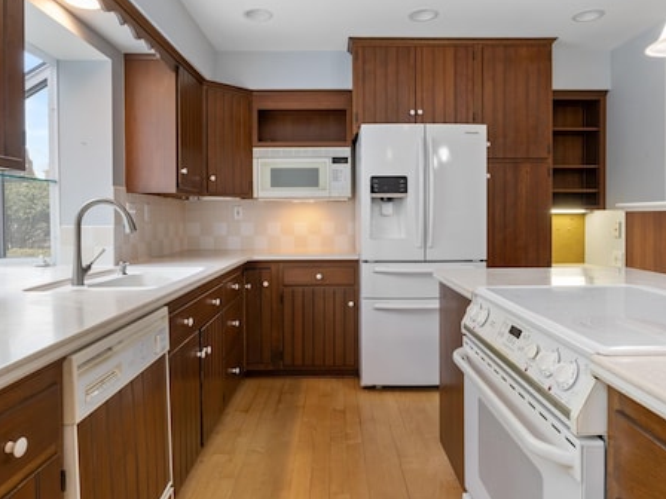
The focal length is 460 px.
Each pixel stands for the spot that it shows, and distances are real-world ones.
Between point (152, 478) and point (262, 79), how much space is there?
9.43ft

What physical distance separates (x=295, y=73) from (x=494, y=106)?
1530 mm

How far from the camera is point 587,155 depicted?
384 cm

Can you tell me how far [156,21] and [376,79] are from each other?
152 cm

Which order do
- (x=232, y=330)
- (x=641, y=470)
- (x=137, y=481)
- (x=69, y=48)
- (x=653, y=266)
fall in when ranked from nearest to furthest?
(x=641, y=470)
(x=137, y=481)
(x=653, y=266)
(x=69, y=48)
(x=232, y=330)

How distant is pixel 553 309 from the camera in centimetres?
122

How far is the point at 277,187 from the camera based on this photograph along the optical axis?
11.2ft

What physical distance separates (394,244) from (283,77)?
1.63 m

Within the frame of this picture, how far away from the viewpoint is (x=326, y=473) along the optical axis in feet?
6.94

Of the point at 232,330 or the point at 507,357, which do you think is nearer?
the point at 507,357

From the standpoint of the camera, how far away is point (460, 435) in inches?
70.9

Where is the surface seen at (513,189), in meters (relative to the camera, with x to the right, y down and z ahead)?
(1.32, -0.44, 3.28)

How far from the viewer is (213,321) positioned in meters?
2.35

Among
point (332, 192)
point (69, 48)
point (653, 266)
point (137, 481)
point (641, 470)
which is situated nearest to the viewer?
point (641, 470)

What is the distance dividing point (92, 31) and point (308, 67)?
162 centimetres

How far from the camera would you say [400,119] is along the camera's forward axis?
10.6 feet

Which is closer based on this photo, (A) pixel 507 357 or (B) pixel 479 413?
(A) pixel 507 357

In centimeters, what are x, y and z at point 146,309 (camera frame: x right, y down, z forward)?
(-60, 19, 149)

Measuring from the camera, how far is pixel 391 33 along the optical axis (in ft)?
10.2

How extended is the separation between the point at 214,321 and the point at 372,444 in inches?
40.0

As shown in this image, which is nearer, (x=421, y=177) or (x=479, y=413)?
(x=479, y=413)

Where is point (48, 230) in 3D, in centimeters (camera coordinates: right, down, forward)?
(-151, -10, 246)

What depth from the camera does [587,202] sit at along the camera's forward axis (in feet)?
12.5
